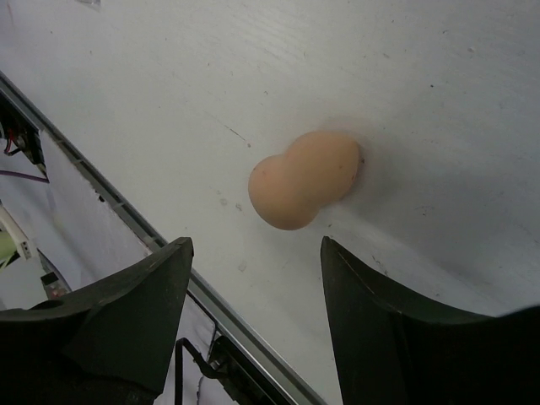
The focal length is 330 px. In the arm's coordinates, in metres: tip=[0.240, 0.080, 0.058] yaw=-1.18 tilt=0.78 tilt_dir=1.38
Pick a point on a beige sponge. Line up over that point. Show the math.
Beige sponge: pixel (304, 179)
Where the gripper would land: (279, 229)
Offset right in the image ≈ 0.012 m
Offset up in the image ≈ 0.030 m
Image right, in the arm's axes = (cos(yaw), sin(yaw)) = (cos(-1.18), sin(-1.18)) = (0.381, -0.925)
Image up, in the arm's axes = (-sin(yaw), cos(yaw)) = (0.925, 0.381)
Move = offset right × image right + offset up × image up = 0.012 × (0.381, -0.925) + 0.030 × (0.925, 0.381) = (0.032, 0.000) m
Target = tip + move = (0.240, 0.080) + (0.032, 0.000) = (0.272, 0.080) m
Length of the move = √(0.032² + 0.000²) = 0.032 m
Already lined up (within 0.02 m)? 0.032 ≥ 0.02, so no
